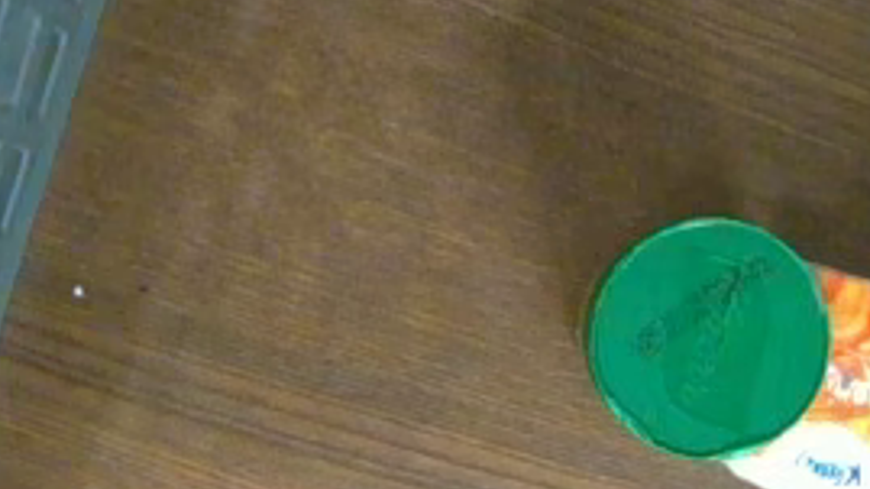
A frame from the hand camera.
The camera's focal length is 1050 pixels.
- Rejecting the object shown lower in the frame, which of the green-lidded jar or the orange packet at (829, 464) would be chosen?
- the green-lidded jar
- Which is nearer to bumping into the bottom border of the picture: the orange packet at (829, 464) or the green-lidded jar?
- the orange packet
